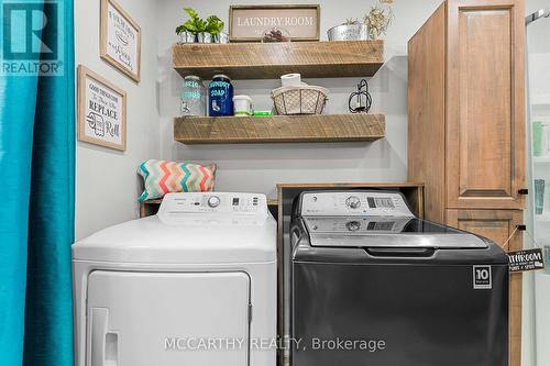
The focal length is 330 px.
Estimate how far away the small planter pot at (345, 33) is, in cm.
199.2
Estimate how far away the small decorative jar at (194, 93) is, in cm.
207.2
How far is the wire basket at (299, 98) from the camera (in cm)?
194.8
